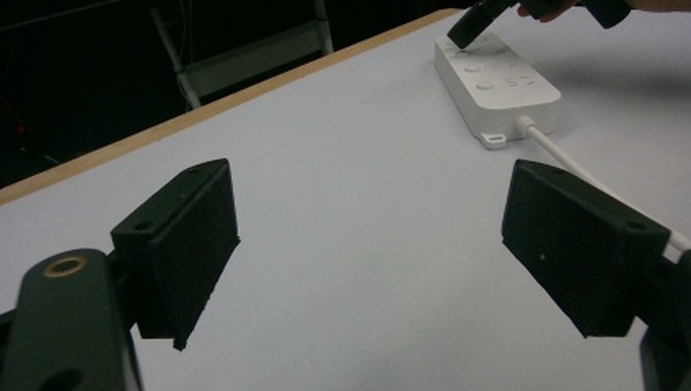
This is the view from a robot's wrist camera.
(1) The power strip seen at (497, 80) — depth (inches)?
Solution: Roughly 12.8 inches
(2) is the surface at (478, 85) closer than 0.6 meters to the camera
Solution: Yes
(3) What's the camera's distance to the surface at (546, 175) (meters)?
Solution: Roughly 0.092 meters
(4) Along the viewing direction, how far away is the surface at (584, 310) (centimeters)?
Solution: Roughly 7.8 centimeters
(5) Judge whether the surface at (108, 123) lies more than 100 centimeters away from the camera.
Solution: Yes
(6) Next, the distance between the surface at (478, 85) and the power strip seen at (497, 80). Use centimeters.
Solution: Roughly 2.1 centimeters
